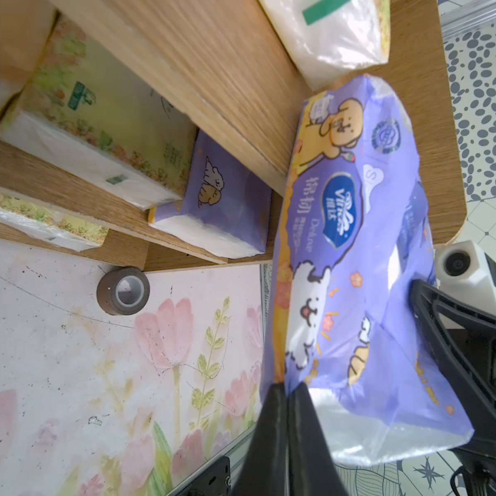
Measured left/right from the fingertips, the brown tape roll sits 21.0 cm to the left.
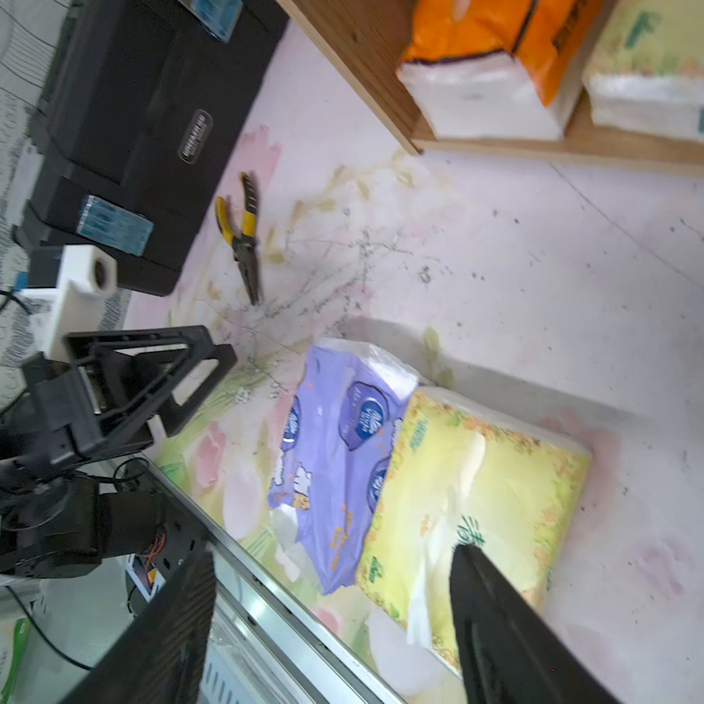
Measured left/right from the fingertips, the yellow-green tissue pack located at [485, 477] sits 7.9 cm to the right.
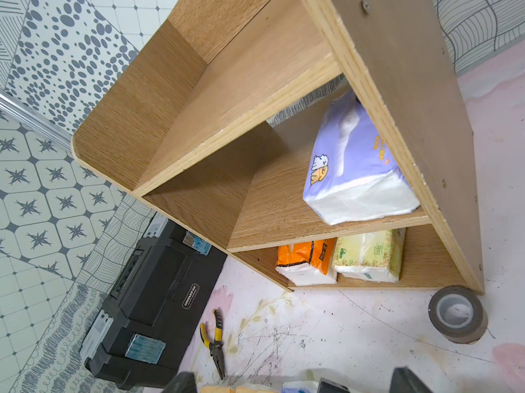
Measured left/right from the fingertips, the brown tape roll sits 19.2 cm to the right.
